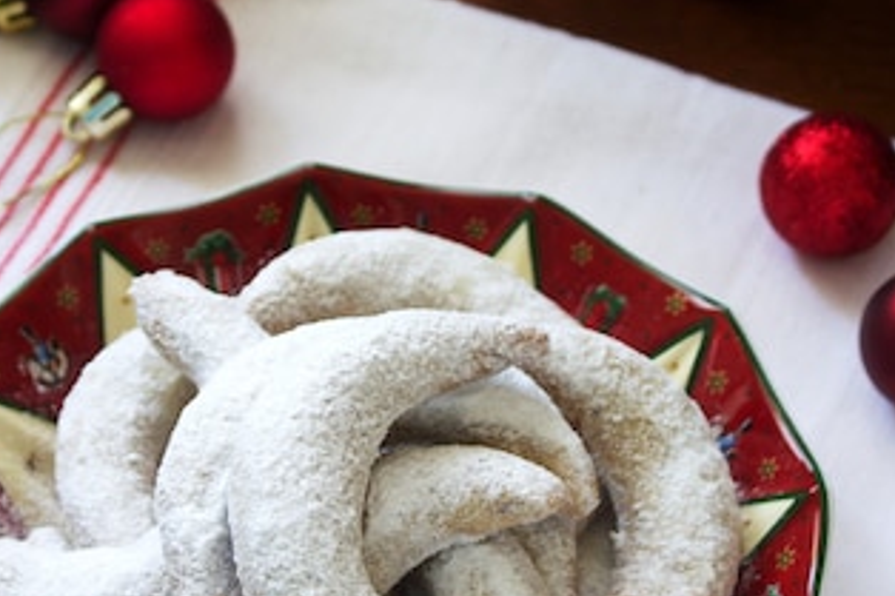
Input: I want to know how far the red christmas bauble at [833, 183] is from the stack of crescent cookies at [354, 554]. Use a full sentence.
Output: The distance from the red christmas bauble at [833, 183] to the stack of crescent cookies at [354, 554] is 203 millimetres.
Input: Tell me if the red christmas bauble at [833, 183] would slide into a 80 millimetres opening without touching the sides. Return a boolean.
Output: true
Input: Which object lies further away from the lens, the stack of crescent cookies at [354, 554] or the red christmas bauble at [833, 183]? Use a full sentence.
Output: Between the stack of crescent cookies at [354, 554] and the red christmas bauble at [833, 183], the one lying at greater depth is the red christmas bauble.
